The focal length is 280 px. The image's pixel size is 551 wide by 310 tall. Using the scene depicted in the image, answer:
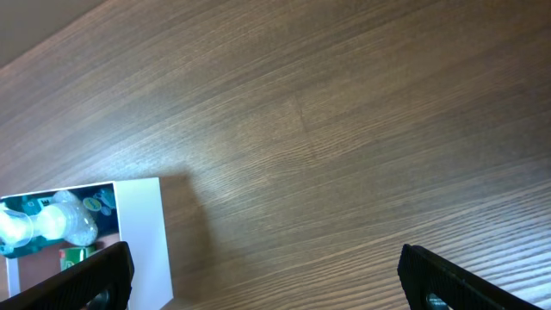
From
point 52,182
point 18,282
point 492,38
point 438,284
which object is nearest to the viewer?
point 438,284

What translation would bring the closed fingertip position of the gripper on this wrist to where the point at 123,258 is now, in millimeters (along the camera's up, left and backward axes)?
(1, 48, 6)

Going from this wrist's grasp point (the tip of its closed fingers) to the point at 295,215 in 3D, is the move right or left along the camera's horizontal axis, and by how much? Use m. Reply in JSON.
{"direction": "right", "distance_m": 0.032}

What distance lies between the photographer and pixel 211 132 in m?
0.420

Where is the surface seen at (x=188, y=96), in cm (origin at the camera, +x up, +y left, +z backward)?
(9.0, 12.9, -43.0)

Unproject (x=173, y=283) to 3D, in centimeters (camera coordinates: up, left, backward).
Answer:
(-19.9, 15.2, -42.5)

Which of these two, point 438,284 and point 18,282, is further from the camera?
point 18,282

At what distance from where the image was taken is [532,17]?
33.6 cm

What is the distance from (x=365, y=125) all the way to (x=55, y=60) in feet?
1.754

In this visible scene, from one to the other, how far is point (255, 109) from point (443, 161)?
259mm

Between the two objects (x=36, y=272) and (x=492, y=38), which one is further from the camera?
(x=36, y=272)

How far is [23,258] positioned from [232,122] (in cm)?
34.3

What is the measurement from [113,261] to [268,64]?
1.192 feet

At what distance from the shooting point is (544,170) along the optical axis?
329 millimetres

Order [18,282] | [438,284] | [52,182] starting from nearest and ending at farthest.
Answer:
[438,284] < [18,282] < [52,182]

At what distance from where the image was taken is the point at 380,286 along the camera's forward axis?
36.5 cm

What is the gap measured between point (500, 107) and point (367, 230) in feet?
0.734

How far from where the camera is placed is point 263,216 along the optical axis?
0.400 metres

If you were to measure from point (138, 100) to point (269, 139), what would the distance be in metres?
0.228

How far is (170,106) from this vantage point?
436 millimetres

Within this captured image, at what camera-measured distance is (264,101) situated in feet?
1.326

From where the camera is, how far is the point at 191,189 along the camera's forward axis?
425 millimetres

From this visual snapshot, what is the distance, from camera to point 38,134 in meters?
0.491

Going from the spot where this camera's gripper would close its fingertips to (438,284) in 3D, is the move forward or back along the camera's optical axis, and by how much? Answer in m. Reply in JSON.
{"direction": "back", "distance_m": 0.020}

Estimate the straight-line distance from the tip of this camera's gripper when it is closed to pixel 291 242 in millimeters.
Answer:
310

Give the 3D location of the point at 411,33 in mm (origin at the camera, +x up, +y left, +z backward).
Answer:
(159, -183, -364)

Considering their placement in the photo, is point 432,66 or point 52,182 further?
point 52,182
